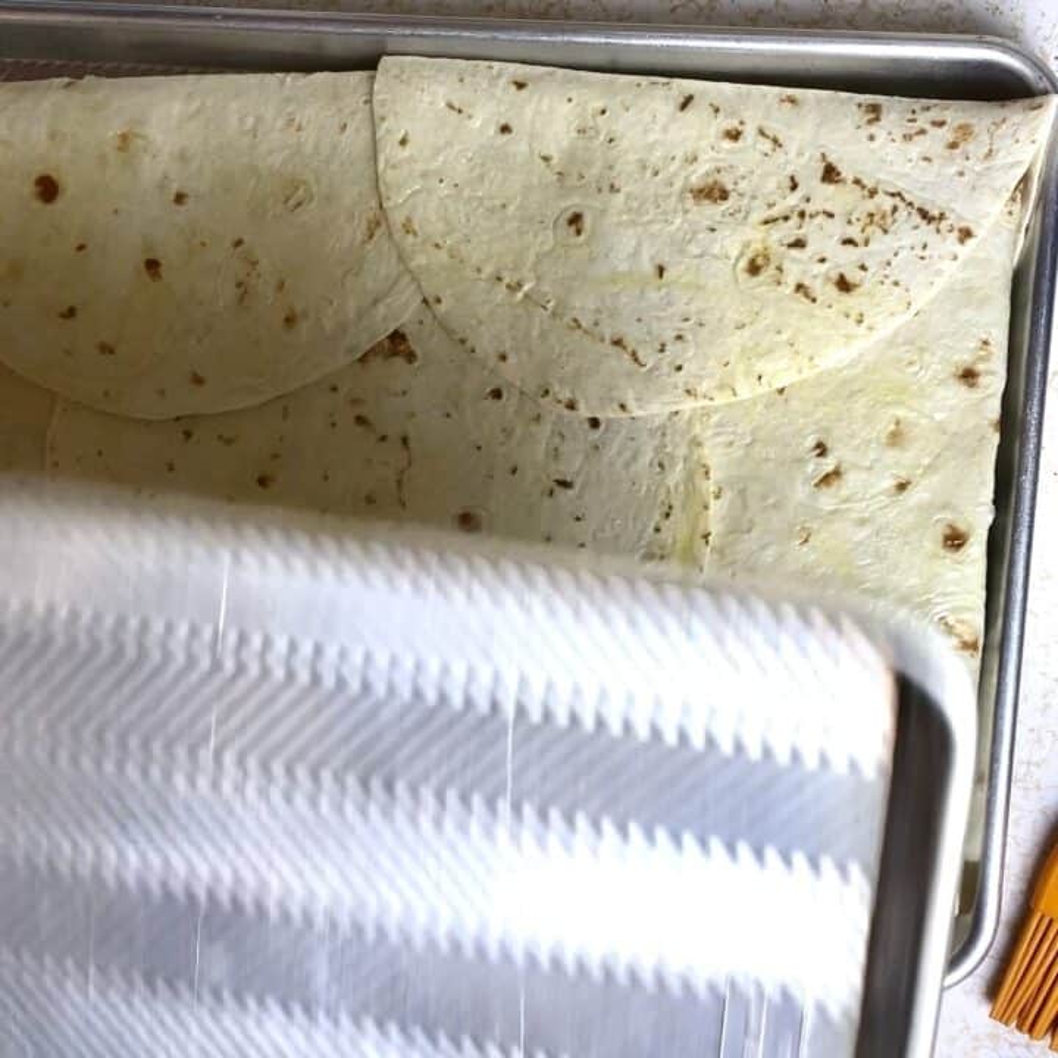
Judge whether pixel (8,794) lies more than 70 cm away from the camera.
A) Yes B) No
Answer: B) No
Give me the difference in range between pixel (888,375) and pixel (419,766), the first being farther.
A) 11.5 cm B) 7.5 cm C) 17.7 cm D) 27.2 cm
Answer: C) 17.7 cm
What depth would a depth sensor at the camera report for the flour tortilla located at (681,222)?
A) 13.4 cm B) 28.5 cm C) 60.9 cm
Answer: C) 60.9 cm
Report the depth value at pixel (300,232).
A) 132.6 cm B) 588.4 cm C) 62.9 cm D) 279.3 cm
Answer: C) 62.9 cm
